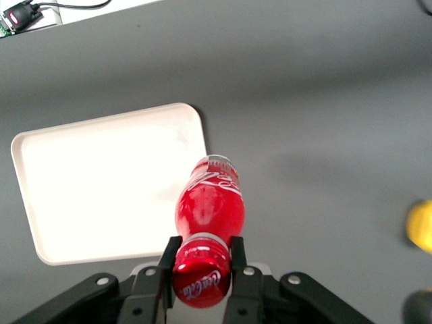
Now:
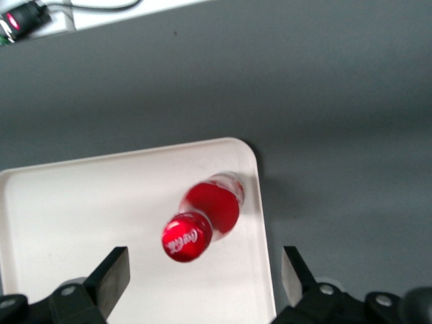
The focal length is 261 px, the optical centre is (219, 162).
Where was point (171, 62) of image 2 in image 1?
[137, 48]
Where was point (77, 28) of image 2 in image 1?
[63, 22]
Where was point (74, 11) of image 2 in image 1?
[60, 9]
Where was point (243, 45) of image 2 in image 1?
[189, 34]
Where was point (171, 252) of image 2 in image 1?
moved
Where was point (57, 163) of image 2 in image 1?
[57, 127]
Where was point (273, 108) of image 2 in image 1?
[212, 81]
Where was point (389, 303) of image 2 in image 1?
on the gripper
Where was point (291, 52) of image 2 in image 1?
[224, 39]
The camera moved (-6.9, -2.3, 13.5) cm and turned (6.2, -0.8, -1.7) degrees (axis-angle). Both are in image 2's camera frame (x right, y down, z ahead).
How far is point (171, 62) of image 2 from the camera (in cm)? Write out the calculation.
In image 1: (137, 48)
Lens distortion: small
Corrected for the turn = (137, 48) rotated by (-6.2, 0.8, 1.7) degrees = (147, 78)
Disparity in x = 147 − 171 = -24 px
Pixels from centre = 147 − 219 = -72 px
Depth = (focal length × move right − pixels from centre × move ahead) / disparity = (261 × (-6.9) − (-72) × 13.5) / (-24) = (-1800.9 − (-972)) / (-24) = -828.9 / (-24) = 34.5 cm
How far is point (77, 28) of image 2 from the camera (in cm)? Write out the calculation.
In image 1: (63, 22)
Lens distortion: small
Corrected for the turn = (63, 22) rotated by (-6.2, 0.8, 1.7) degrees = (79, 53)
Disparity in y = 53 − 28 = 25 px
Pixels from centre = 53 − 162 = -109 px
Depth = (focal length × move down − pixels from centre × move ahead) / disparity = (261 × (-2.3) − (-109) × 13.5) / 25 = (-600.3 − (-1471.5)) / 25 = 871.2 / 25 = 34.8 cm
